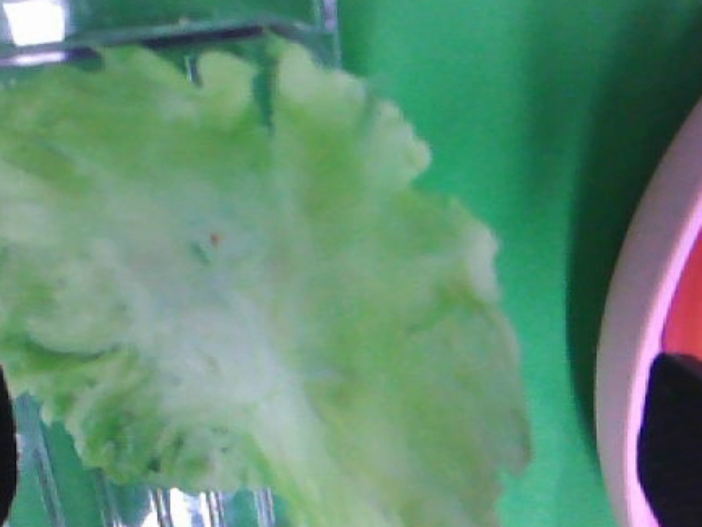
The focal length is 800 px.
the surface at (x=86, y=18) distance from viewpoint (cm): 13.8
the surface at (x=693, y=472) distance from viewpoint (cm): 11.0
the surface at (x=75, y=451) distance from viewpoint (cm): 17.2
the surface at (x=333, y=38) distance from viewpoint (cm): 15.1
